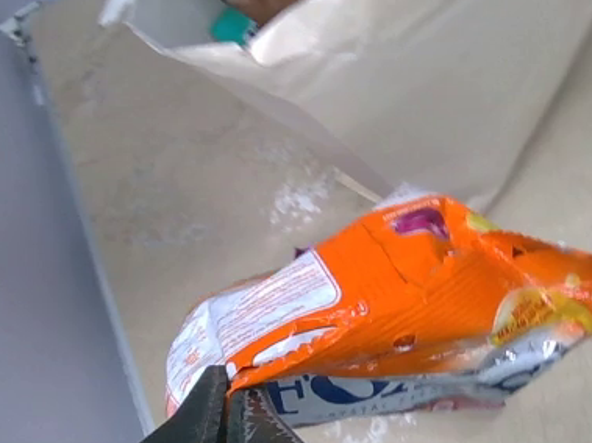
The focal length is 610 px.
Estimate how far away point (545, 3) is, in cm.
37.0
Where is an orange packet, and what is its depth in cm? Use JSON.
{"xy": [433, 309], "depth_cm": 13.4}
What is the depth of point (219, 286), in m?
0.596
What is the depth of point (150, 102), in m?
0.643
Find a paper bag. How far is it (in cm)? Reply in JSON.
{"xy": [419, 67], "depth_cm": 33.3}
